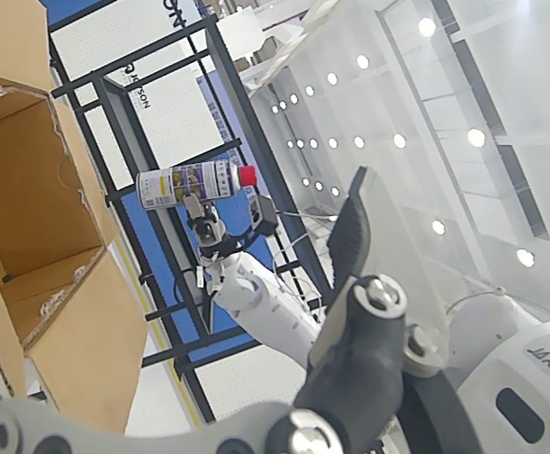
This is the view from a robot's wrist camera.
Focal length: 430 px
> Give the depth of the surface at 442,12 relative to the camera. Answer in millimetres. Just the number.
5006
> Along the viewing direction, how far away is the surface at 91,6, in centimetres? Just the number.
287.9
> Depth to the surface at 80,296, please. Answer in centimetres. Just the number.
40.9
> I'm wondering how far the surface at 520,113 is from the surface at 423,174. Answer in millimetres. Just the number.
1322
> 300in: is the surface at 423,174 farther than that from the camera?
No
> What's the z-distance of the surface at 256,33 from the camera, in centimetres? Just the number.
533.1
